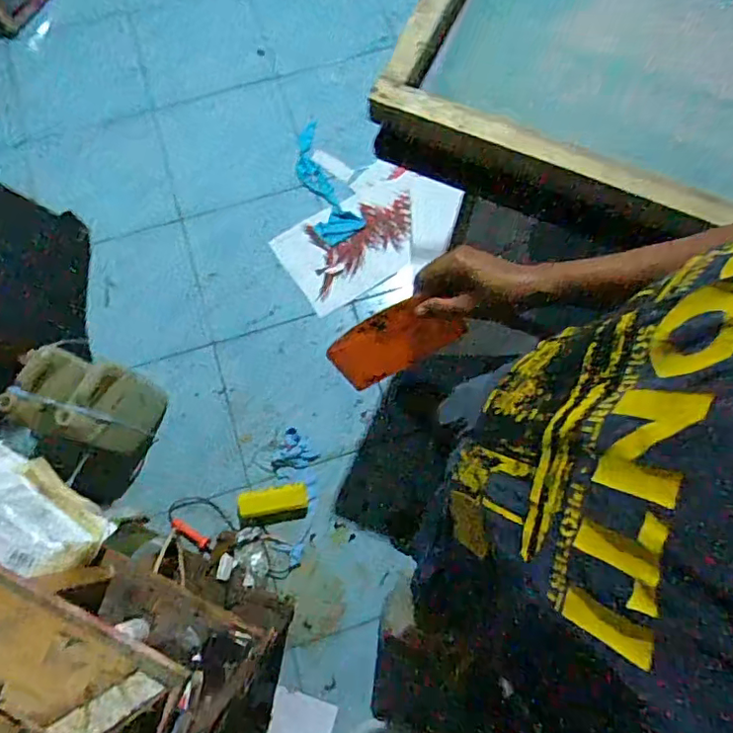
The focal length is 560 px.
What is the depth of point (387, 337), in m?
0.591
